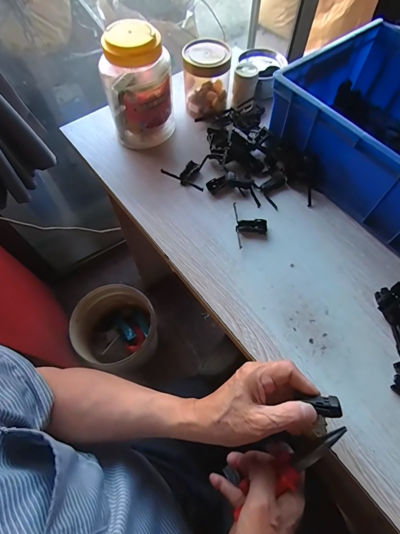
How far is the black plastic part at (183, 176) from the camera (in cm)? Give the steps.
Edges: (160, 169), (203, 191)
Real size ≈ 8.4 cm
Apparent size = √((203 - 160)² + (191 - 169)²) = 48 px
Focal length ≈ 300 px
Depth = focal length × real size / apparent size = 300 × 8.4 / 48 = 52.5 cm
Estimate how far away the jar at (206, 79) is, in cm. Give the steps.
Edges: (204, 38), (210, 115)
Real size ≈ 14.4 cm
Apparent size = √((210 - 204)² + (115 - 38)²) = 77 px
Depth = focal length × real size / apparent size = 300 × 14.4 / 77 = 56.1 cm
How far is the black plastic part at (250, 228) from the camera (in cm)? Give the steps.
Edges: (234, 202), (240, 249)
Real size ≈ 7.4 cm
Apparent size = √((240 - 234)² + (249 - 202)²) = 47 px
Depth = focal length × real size / apparent size = 300 × 7.4 / 47 = 47.2 cm
